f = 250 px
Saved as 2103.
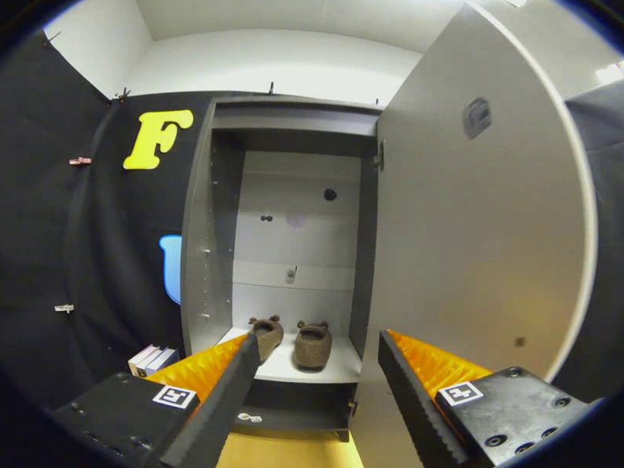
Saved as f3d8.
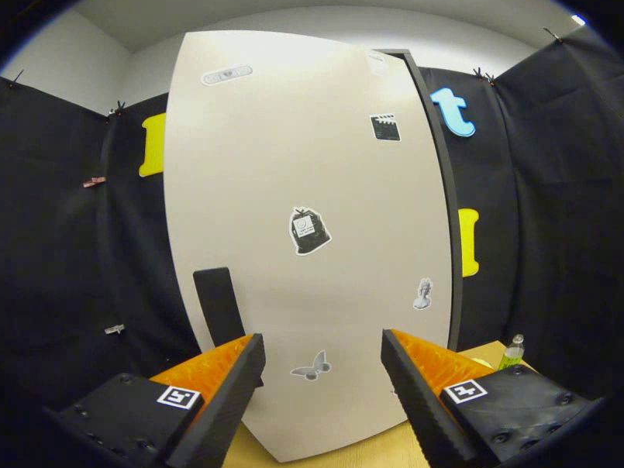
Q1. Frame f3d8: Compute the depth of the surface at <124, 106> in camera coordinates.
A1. Approx. 29.8 inches.

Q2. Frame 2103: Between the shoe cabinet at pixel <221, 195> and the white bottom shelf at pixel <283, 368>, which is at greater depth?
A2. The shoe cabinet.

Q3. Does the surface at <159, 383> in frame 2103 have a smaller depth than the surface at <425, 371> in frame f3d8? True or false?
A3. True.

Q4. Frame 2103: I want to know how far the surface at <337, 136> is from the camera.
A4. Approx. 19.2 inches.

